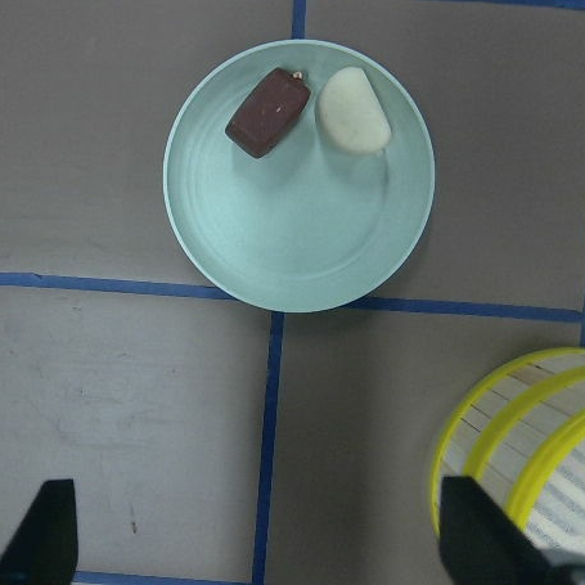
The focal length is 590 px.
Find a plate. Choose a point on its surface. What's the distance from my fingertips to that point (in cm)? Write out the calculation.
Where the fingertips would meet: pixel (253, 492), depth ≈ 16.0 cm
Plate: pixel (300, 228), depth ≈ 46.5 cm
Forward = object depth − fingertip depth = 46.5 − 16.0 = 30.5 cm
Right of the fingertips ≈ 5.9 cm
Down from the fingertips ≈ -9.5 cm
Distance = √(forward² + right² + down²) = √(30.5² + 5.9² + (-9.5)²) = 32.5 cm
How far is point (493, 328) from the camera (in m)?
0.47
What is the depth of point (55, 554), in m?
0.13
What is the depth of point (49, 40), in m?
0.46
